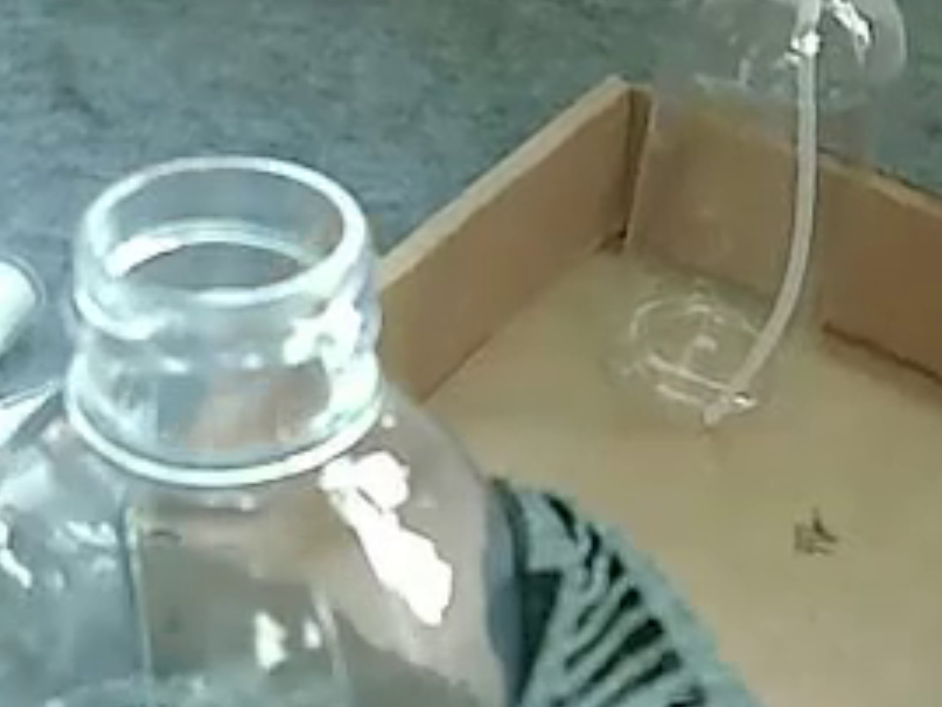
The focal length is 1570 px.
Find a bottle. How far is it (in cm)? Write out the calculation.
Pixel: (782, 54)
Edge pixels: (678, 8), (898, 79)
Apparent span = sqrt((898 - 678)^2 + (79 - 8)^2) = 231 px
Actual span: about 4.0 cm
Depth = focal length * actual span / apparent span = 1570 * 4.0 / 231 = 27.2 cm
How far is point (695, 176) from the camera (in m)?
0.298
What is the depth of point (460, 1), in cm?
44.7
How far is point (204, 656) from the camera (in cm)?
10.5
